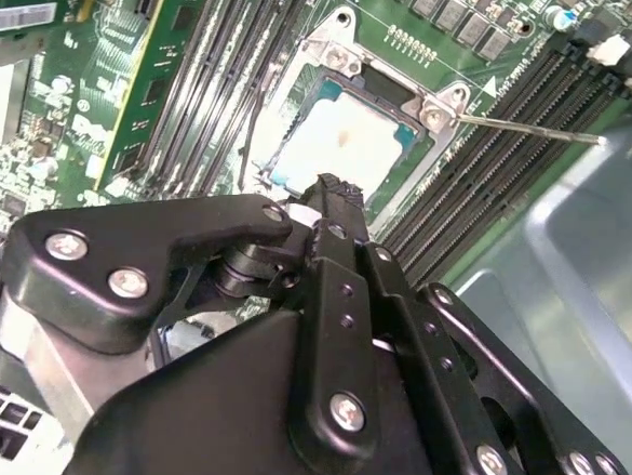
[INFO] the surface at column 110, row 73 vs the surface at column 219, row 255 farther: The surface at column 110, row 73
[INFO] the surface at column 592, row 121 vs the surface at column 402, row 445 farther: The surface at column 592, row 121
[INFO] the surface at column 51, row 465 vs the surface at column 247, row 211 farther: The surface at column 51, row 465
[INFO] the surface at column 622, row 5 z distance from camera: 157 mm
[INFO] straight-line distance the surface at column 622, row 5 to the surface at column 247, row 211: 159 mm
